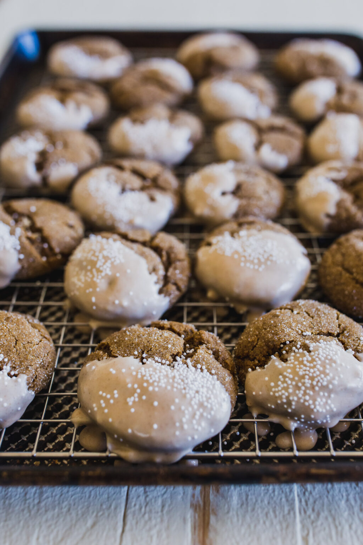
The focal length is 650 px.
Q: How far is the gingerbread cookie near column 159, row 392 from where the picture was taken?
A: about 24.6 centimetres
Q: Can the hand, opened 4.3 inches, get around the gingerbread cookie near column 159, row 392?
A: yes
